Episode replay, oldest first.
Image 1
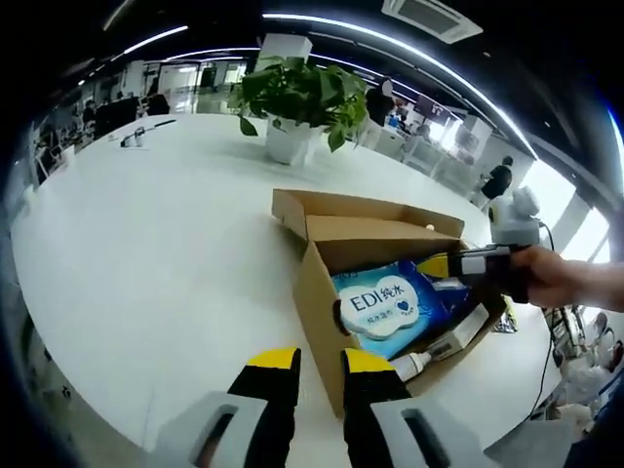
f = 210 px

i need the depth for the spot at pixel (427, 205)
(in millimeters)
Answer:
631 mm
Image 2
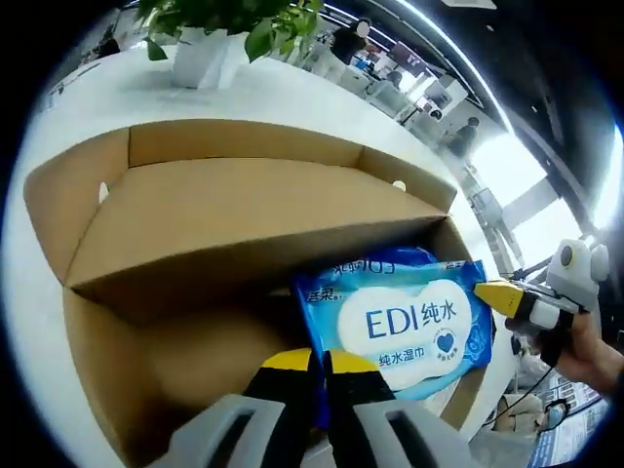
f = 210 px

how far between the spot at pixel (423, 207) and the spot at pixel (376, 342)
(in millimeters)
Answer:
143 mm
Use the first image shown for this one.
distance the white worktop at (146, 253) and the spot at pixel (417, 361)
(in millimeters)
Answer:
372 mm
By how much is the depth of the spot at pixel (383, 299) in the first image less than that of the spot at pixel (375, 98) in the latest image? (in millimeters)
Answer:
1656 mm
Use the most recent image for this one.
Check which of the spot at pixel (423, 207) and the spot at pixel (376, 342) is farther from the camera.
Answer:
The spot at pixel (423, 207)
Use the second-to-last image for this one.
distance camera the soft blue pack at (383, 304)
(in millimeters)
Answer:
220 mm
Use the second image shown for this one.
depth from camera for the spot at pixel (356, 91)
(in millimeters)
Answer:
2046 mm
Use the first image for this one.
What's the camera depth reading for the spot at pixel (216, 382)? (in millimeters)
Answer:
149 mm
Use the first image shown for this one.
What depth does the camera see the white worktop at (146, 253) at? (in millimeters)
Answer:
210 mm
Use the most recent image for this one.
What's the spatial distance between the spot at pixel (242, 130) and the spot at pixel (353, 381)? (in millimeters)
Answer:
214 mm
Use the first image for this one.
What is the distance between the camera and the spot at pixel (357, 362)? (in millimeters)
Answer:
86 mm
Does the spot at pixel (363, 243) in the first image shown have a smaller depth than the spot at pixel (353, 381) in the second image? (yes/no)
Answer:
No
